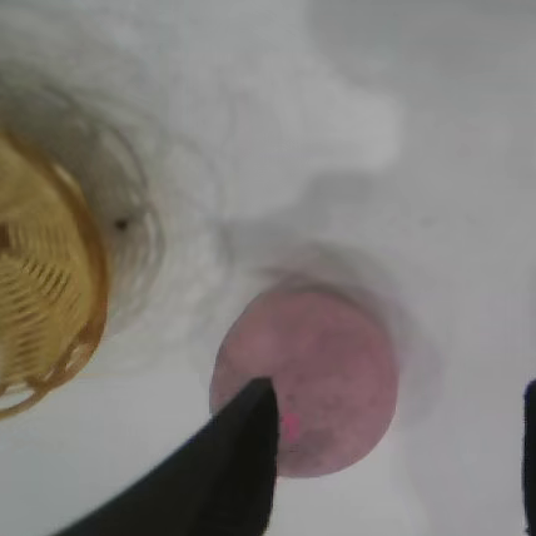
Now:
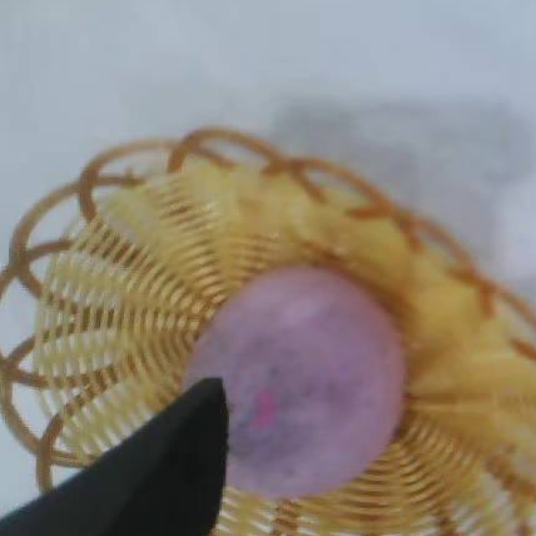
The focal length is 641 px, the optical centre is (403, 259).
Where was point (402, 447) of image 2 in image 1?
[20, 261]
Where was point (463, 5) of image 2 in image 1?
out of view
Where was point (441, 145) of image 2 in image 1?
out of view
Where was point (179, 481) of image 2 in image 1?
on the gripper
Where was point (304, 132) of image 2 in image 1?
out of view
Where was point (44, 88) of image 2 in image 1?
out of view
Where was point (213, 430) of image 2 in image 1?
on the gripper
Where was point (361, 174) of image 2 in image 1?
out of view
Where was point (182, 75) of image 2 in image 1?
out of view
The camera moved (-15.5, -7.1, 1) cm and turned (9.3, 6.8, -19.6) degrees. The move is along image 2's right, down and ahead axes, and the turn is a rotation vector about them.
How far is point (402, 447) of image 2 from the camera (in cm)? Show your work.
Same point in image 1: (20, 261)
Lens distortion: small
Corrected for the turn = (20, 261) rotated by (-9.3, -6.8, 19.6) degrees = (-83, 215)
Shift in x = -83 − 402 = -485 px
Pixels from centre = -83 − 403 = -486 px
Depth = (focal length × move right − pixels from centre × move ahead) ÷ shift = (641 × (-15.5) − (-486) × 1) ÷ (-485) = (-9935.5 − (-486)) ÷ (-485) = -9449.5 ÷ (-485) = 19.5 cm
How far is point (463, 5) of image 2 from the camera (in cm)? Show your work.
Same point in image 1: out of view, so can't triangulate
Depth ≈ 18.7 cm
